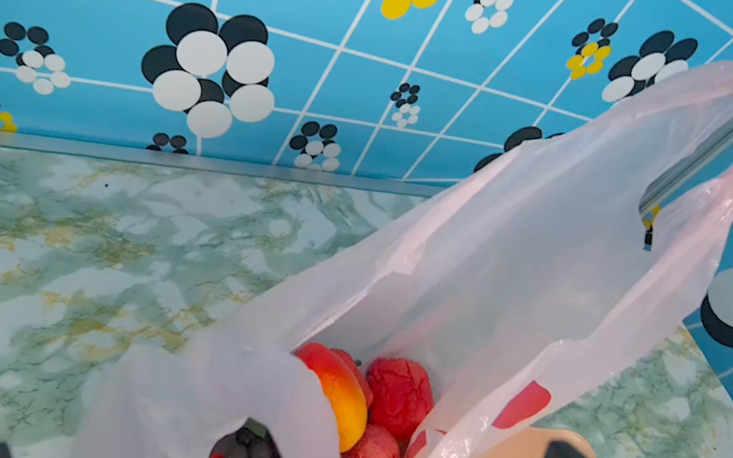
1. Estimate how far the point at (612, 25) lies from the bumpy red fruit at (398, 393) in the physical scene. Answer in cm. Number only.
48.8
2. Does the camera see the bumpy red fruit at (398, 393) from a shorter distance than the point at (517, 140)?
Yes.
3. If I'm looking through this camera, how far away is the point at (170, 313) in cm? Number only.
51.0
